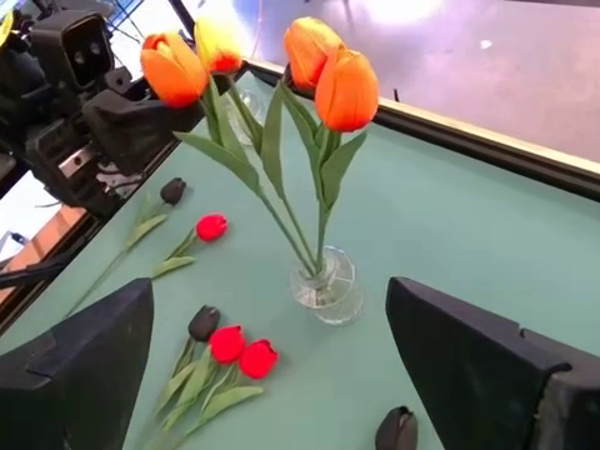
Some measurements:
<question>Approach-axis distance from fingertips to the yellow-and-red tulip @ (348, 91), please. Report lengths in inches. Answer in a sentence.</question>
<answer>Moving straight along its axis, the tool tip reaches the level of the yellow-and-red tulip @ (348, 91) after 5.0 in.</answer>
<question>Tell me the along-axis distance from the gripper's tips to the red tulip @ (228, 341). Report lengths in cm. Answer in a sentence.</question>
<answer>The approach-axis offset between the TCP and the red tulip @ (228, 341) is 31.1 cm.</answer>
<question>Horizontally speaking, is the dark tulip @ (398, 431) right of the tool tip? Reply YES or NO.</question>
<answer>YES</answer>
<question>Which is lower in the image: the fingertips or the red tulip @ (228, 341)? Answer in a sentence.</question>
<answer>In the image, the red tulip @ (228, 341) appears lower than the fingertips.</answer>
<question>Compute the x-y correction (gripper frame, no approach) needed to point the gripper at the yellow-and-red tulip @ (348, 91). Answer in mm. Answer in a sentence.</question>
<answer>In gripper coordinates, pointing the fingers straight at the yellow-and-red tulip @ (348, 91) calls for a shift of 45 mm right and 46 mm up.</answer>
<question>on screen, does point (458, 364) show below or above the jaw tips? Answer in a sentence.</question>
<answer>In the photo, point (458, 364) is below the jaw tips.</answer>
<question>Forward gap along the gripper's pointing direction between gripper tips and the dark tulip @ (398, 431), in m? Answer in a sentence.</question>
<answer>For the fingertips to be even with the dark tulip @ (398, 431), the arm must advance 0.175 m.</answer>
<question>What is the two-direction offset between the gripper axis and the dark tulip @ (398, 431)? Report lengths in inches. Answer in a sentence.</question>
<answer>Aligning the claw with the dark tulip @ (398, 431) in the tool frame takes 5.0 in right and 9.5 in down.</answer>
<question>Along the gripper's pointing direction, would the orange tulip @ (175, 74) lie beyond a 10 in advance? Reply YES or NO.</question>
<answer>NO</answer>
